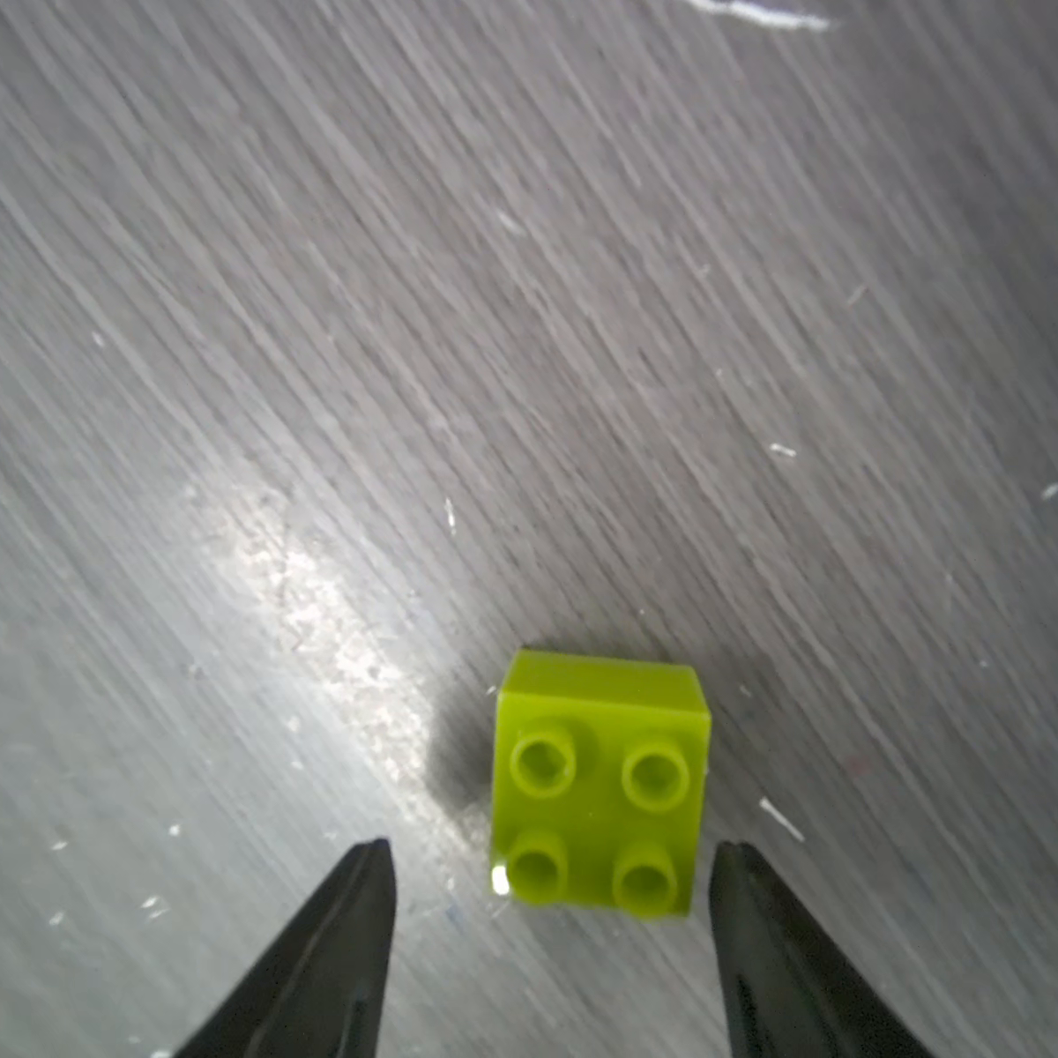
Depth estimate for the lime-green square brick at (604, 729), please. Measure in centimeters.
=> 8.9 centimeters.
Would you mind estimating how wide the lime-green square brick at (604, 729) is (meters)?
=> 0.032 meters.
